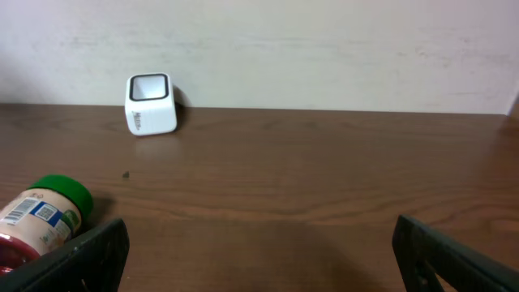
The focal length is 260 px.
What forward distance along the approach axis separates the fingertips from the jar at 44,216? 12.2 centimetres
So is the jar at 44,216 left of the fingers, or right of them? left
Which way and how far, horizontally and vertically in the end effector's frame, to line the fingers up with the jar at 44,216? left 20.1 centimetres, down 9.2 centimetres
